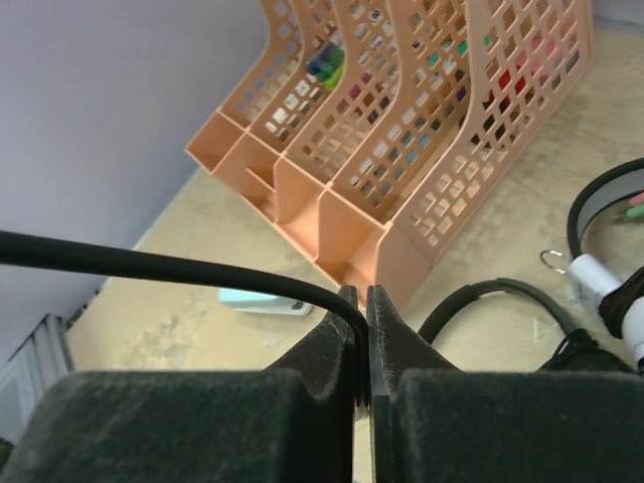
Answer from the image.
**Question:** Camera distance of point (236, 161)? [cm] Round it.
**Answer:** 51 cm

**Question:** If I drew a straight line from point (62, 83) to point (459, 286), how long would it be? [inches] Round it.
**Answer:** 22 in

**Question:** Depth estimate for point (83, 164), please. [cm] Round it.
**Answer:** 66 cm

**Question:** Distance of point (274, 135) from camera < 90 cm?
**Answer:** Yep

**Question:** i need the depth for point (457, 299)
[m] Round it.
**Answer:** 0.36 m

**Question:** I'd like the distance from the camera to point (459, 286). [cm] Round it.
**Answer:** 37 cm

